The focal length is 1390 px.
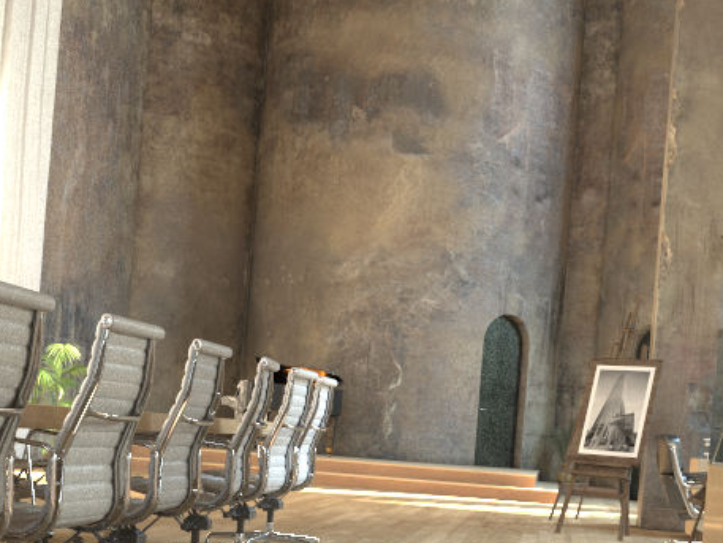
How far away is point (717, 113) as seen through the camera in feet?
44.4

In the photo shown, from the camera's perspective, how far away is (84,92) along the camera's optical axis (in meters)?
18.9

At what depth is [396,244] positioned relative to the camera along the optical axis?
2038cm

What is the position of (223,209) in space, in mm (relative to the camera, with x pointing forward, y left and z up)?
(22033, 2134, 935)

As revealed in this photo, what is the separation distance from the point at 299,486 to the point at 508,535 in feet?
12.0

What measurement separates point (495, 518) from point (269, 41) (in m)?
11.6

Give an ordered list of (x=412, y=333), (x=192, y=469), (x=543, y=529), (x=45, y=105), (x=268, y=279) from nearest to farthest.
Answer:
(x=192, y=469)
(x=543, y=529)
(x=45, y=105)
(x=412, y=333)
(x=268, y=279)

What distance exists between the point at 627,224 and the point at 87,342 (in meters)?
8.20

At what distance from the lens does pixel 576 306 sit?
71.7ft

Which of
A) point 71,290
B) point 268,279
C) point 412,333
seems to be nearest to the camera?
point 71,290

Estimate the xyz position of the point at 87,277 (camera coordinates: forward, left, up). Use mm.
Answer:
(19252, 3724, -107)

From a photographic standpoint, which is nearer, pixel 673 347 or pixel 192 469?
pixel 192 469

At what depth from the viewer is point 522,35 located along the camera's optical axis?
830 inches

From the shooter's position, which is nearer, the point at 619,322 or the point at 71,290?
the point at 71,290

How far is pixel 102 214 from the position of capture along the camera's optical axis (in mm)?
19722

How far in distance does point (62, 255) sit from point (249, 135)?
16.8 ft

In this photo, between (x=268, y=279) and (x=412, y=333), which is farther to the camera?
(x=268, y=279)

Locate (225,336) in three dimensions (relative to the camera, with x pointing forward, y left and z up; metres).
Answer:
(22.00, 2.13, -1.03)

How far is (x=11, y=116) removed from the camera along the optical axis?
1610 centimetres

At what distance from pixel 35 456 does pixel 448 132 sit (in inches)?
297

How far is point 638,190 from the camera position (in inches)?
828

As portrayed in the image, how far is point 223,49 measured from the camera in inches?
871

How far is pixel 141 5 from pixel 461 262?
19.7 feet
